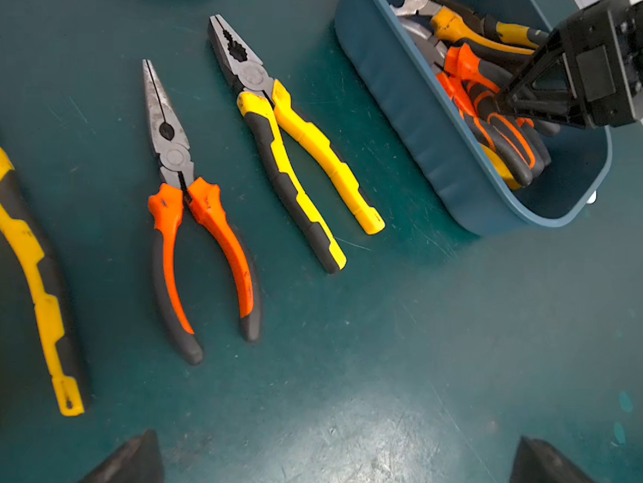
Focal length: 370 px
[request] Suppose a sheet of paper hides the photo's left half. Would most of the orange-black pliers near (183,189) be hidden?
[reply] yes
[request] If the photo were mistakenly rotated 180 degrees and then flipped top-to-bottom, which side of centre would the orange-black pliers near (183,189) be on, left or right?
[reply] right
